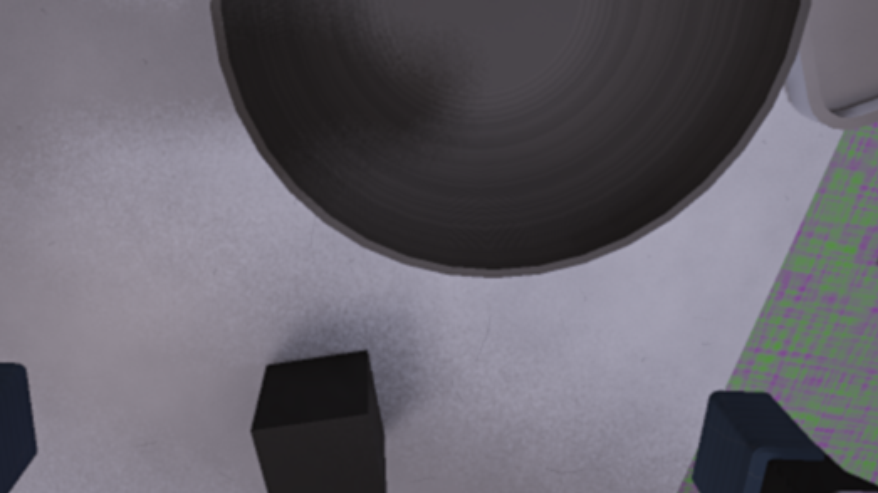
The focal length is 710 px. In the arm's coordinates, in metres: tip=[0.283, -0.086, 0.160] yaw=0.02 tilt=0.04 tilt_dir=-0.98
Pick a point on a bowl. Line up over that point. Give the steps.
Bowl: at (509, 15)
Spot straight below the gripper: (365, 169)
Offset right in the image: about 0.048 m
Offset up in the image: about 0.051 m
Image right, in the arm's axes = (cos(yaw), sin(yaw)) = (cos(0.02), sin(0.02)) = (1.000, 0.020)
Image up, in the arm's axes = (-sin(yaw), cos(yaw)) = (-0.020, 1.000)
Move = offset right * image right + offset up * image up = 0.048 * (1.000, 0.020) + 0.051 * (-0.020, 1.000) = (0.047, 0.052) m
Target = tip + move = (0.283, -0.086) + (0.047, 0.052) = (0.330, -0.034) m
Length of the move = sqrt(0.047^2 + 0.052^2) = 0.070 m
Lined up already (within 0.02 m)? 0.070 >= 0.02, so no
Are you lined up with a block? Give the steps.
Block: at (321, 438)
Spot straight below the gripper: (365, 169)
Offset right in the image: about -0.013 m
Offset up in the image: about -0.098 m
Image right, in the arm's axes = (cos(yaw), sin(yaw)) = (cos(0.02), sin(0.02)) = (1.000, 0.020)
Image up, in the arm's axes = (-sin(yaw), cos(yaw)) = (-0.020, 1.000)
Move = offset right * image right + offset up * image up = -0.013 * (1.000, 0.020) + (-0.098) * (-0.020, 1.000) = (-0.011, -0.098) m
Target = tip + move = (0.283, -0.086) + (-0.011, -0.098) = (0.272, -0.184) m
Length of the move = sqrt((-0.011)^2 + (-0.098)^2) = 0.099 m
Lined up (within 0.02 m)? 0.099 >= 0.02, so no
